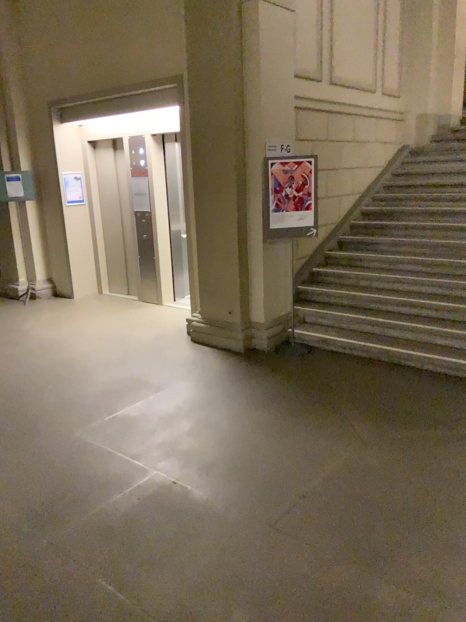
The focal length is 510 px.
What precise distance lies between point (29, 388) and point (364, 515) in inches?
114

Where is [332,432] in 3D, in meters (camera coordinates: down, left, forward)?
(0.85, -0.66, 3.39)

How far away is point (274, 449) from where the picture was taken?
3215 mm

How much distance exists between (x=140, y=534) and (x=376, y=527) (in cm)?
114

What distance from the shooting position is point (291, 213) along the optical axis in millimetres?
4664

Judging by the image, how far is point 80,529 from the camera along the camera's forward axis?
2549 mm

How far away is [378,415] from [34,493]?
2.27 m

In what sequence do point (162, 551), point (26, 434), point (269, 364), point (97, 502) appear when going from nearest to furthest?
point (162, 551), point (97, 502), point (26, 434), point (269, 364)

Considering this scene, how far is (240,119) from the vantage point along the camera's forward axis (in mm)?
4621

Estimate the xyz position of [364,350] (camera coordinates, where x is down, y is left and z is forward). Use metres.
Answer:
(0.42, -1.22, 4.75)

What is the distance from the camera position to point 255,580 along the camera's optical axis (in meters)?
2.19

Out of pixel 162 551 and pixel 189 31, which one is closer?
pixel 162 551

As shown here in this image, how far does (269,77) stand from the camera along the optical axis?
465 cm

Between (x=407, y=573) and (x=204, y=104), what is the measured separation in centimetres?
408

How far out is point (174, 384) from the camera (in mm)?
4312

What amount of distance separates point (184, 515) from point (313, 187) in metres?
3.18

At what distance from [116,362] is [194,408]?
1291mm

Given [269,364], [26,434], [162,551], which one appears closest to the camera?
[162,551]

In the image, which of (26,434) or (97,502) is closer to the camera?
(97,502)

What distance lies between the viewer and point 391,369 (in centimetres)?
439

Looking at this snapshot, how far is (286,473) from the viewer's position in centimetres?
295

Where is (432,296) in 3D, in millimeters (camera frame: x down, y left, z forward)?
(-74, -1904, 4895)

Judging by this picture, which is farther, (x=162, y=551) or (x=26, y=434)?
(x=26, y=434)
